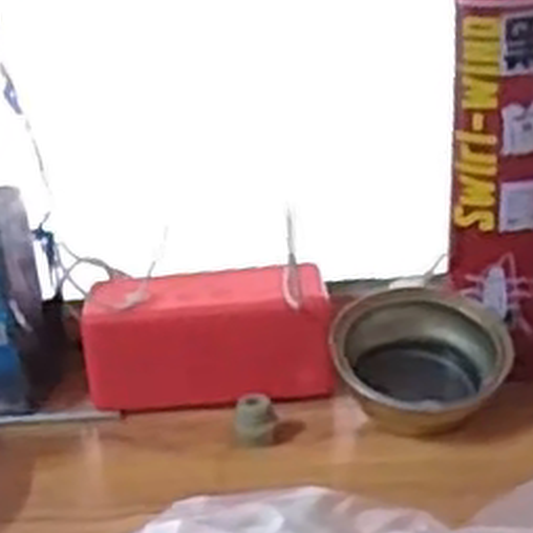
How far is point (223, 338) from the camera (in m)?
0.715
